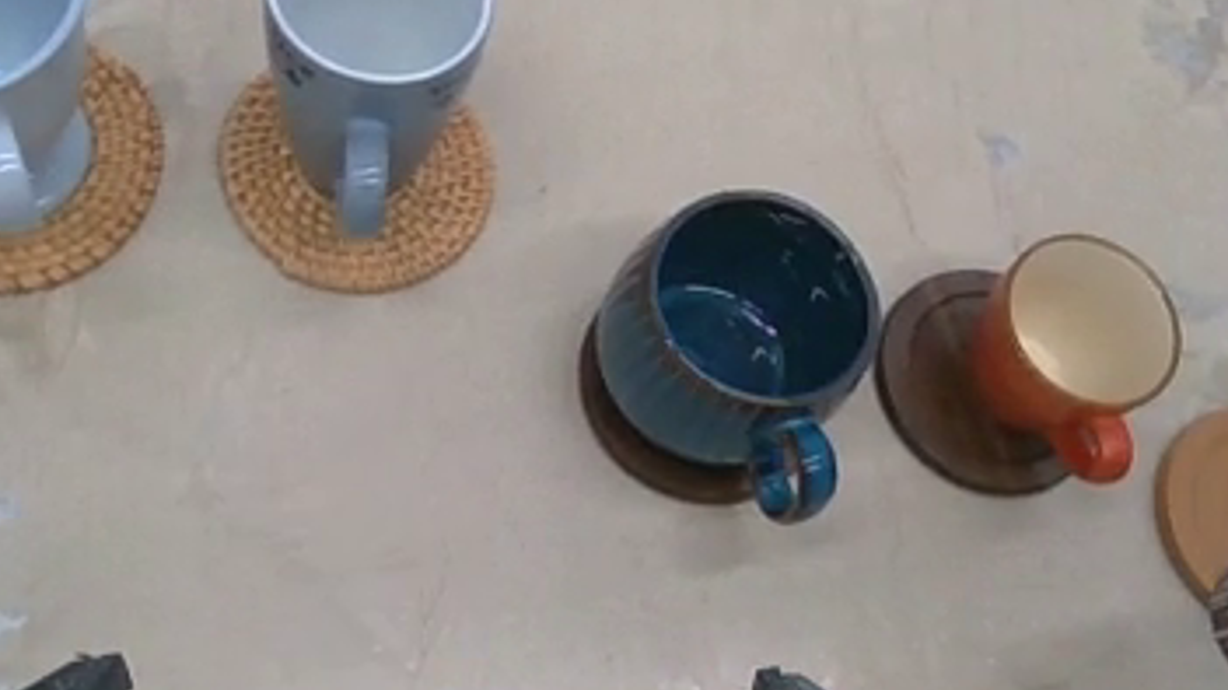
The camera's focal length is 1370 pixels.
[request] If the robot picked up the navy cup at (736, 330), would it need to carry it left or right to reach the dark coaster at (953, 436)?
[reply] right
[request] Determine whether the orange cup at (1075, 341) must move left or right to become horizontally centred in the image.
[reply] left
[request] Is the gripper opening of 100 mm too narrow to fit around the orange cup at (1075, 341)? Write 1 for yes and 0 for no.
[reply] 0
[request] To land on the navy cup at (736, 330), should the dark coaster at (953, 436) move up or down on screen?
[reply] up
